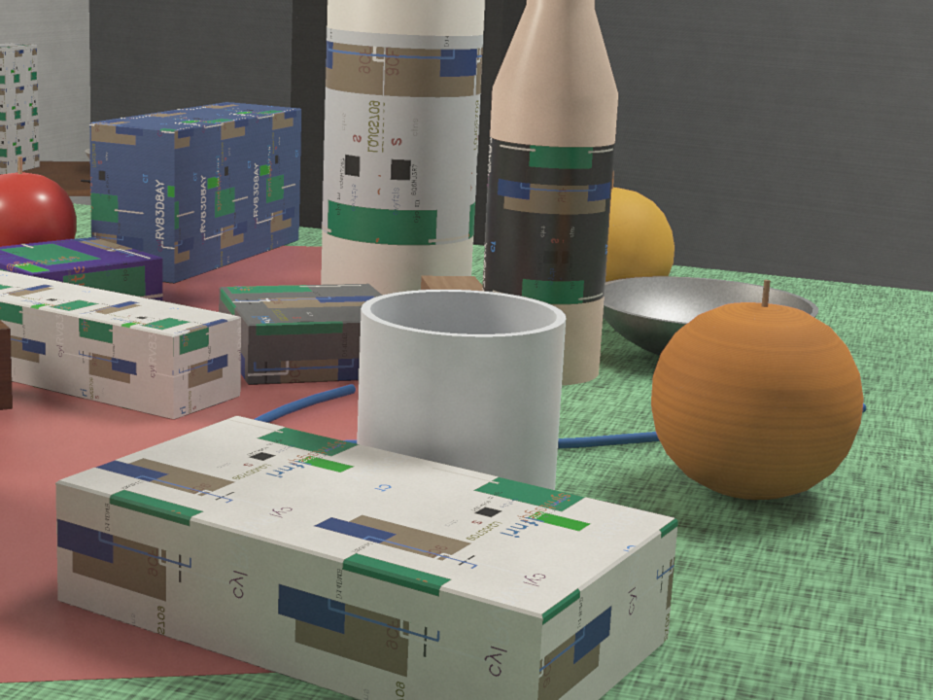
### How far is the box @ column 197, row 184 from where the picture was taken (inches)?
37

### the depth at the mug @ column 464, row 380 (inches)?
20

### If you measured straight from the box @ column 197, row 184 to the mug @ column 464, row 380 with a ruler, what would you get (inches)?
19

